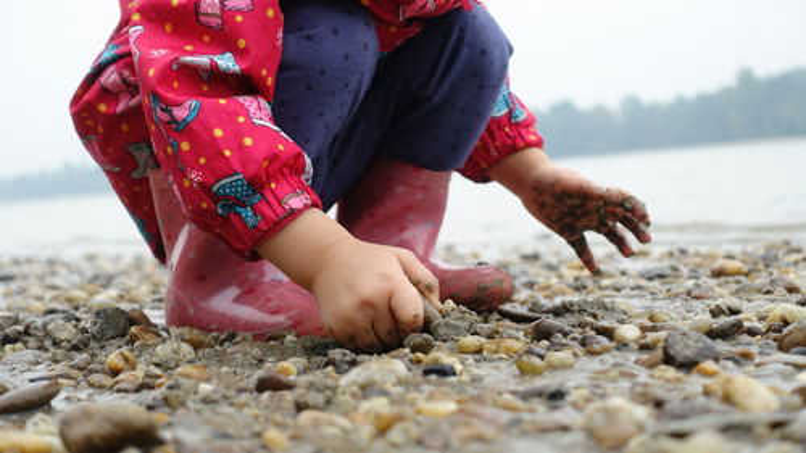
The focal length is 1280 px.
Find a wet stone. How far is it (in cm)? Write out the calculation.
Pixel: (689, 349)
Endpoints: (663, 349), (718, 350)
Size in pixels = sqrt((718 - 663)^2 + (350 - 349)^2) = 55 px
True size ≈ 3.7 cm
Depth = focal length * true size / size in pixels = 1280 * 3.7 / 55 = 86.1 cm
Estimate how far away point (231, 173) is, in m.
0.972
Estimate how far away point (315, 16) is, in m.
1.109
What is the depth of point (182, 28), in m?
1.028
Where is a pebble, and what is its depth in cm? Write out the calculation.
Pixel: (376, 374)
Endpoints: (342, 379), (407, 369)
Size in pixels = sqrt((407 - 342)^2 + (379 - 369)^2) = 66 px
True size ≈ 4.4 cm
Depth = focal length * true size / size in pixels = 1280 * 4.4 / 66 = 85.3 cm
